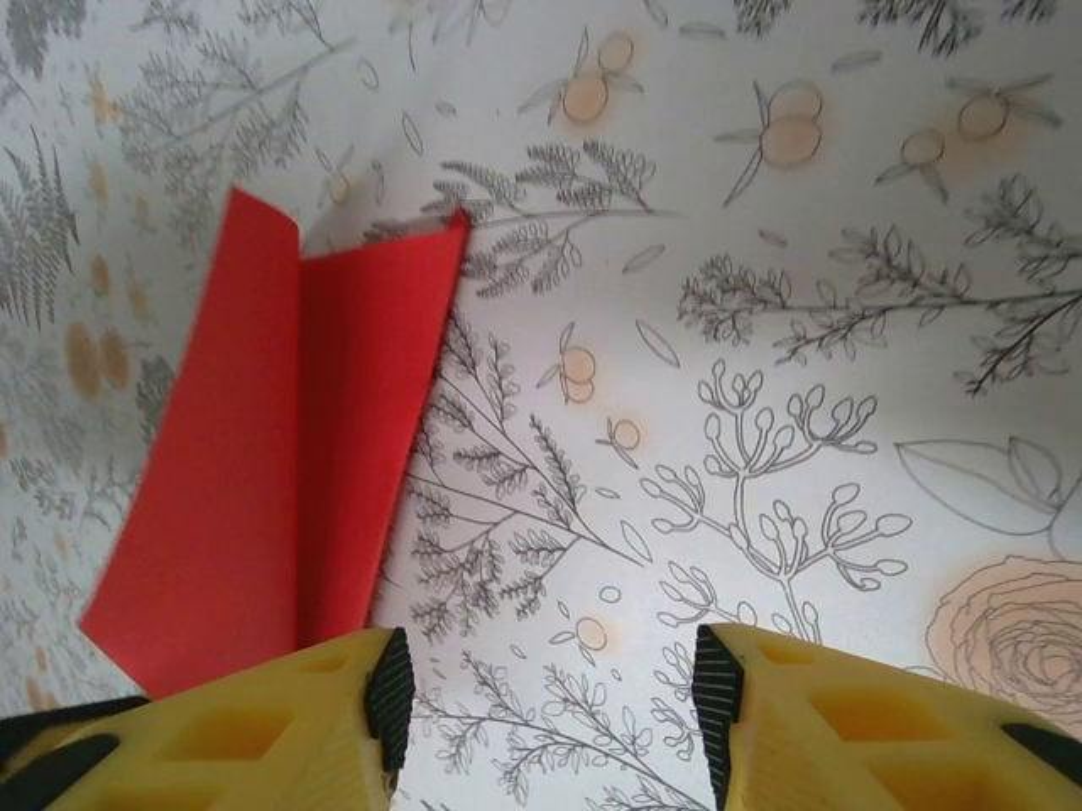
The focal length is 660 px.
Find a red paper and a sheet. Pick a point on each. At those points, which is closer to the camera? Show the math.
Red paper: pixel (249, 549), depth ~ 17.5 cm
Sheet: pixel (756, 381), depth ~ 13.5 cm
Comparison: 13.5 < 17.5
Closer: sheet
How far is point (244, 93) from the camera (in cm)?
22.1
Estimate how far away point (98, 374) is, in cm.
33.2
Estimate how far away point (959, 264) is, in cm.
11.1
